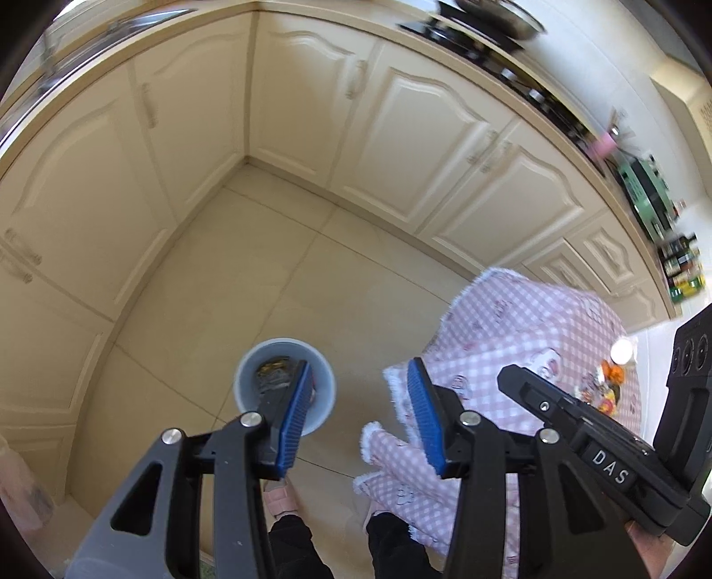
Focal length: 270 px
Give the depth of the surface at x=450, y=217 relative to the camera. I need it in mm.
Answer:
~931 millimeters.
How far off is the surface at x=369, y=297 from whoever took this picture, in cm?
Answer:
~105.1 centimeters.
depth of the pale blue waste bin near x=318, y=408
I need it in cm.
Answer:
~68.5 centimeters.
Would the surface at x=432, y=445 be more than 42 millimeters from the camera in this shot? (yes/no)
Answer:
Yes.
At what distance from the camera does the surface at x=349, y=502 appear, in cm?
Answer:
~76.0 centimeters.
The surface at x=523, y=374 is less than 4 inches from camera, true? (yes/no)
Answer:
No.
